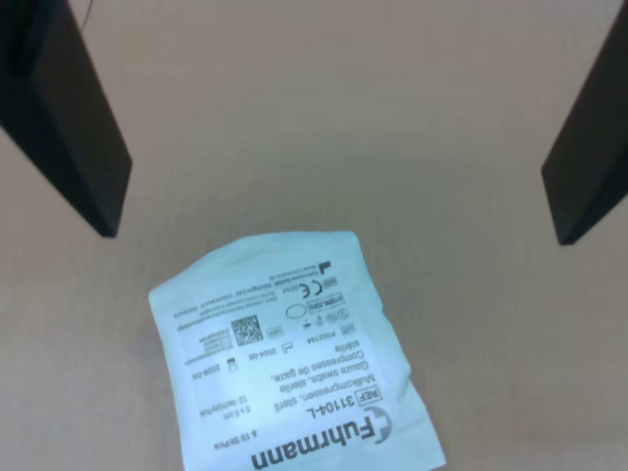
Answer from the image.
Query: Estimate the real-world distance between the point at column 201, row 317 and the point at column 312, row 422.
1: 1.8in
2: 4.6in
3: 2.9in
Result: 1
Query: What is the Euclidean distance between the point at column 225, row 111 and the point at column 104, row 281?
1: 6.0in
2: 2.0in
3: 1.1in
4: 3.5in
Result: 4
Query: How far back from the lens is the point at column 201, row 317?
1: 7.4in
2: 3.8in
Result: 1
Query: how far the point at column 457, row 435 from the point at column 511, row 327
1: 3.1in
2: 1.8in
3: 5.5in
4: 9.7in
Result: 2
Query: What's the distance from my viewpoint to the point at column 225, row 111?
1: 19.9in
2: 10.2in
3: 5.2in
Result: 2
